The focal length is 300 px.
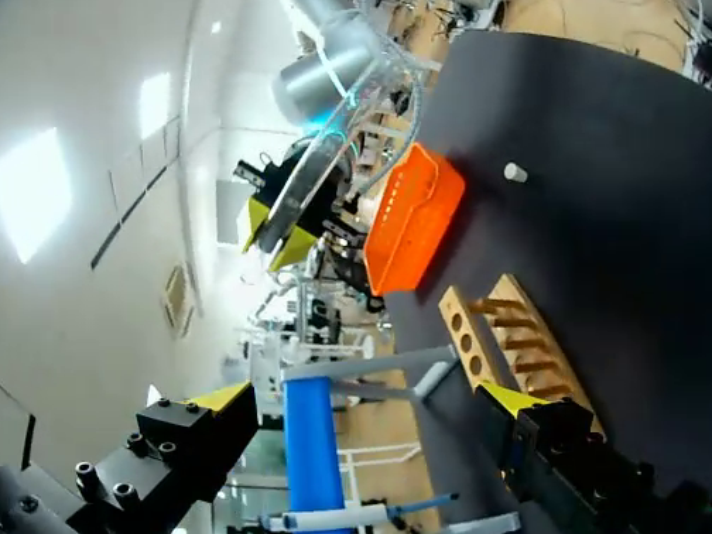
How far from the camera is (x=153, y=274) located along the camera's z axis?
3.02m

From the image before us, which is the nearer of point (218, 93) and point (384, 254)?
point (384, 254)

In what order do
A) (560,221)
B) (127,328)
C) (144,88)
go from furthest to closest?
1. (127,328)
2. (144,88)
3. (560,221)

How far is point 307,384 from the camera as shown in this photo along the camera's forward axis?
414 mm

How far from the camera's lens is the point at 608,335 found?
20.5cm

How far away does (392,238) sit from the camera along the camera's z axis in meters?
0.68

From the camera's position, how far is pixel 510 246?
364 millimetres

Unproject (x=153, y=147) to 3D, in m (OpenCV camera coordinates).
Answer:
(-2.171, -1.298, 2.493)

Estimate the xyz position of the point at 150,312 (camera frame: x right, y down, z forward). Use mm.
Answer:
(-2471, 527, 2963)

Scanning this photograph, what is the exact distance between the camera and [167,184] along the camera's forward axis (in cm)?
310.5

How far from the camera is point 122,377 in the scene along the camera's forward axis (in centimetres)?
215.7

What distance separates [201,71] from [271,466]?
21.737ft

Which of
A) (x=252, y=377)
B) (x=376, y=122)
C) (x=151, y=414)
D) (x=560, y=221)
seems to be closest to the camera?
(x=151, y=414)

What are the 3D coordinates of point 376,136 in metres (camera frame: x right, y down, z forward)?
(0.260, -1.706, 3.651)

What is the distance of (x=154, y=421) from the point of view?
0.06 metres

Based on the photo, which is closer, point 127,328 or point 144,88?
point 144,88

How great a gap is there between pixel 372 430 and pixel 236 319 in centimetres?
342.8

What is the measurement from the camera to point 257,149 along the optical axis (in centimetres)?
488.6

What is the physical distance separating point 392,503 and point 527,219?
2.89m

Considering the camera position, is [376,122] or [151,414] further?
[376,122]

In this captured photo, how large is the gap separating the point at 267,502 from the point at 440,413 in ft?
18.57

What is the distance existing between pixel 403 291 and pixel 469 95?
17.81 inches

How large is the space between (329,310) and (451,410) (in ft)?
7.60
